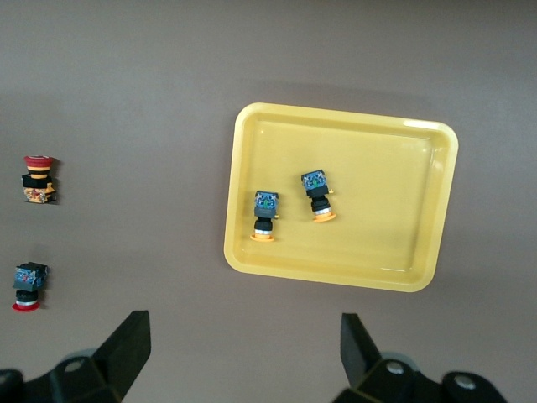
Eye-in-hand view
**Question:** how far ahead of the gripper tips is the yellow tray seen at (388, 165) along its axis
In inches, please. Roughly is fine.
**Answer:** 14 in

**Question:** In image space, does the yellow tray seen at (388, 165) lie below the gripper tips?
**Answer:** no

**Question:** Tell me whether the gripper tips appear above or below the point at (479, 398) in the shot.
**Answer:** above

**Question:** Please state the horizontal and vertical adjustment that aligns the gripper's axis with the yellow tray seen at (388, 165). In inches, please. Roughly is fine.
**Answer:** right: 8 in, then up: 3 in

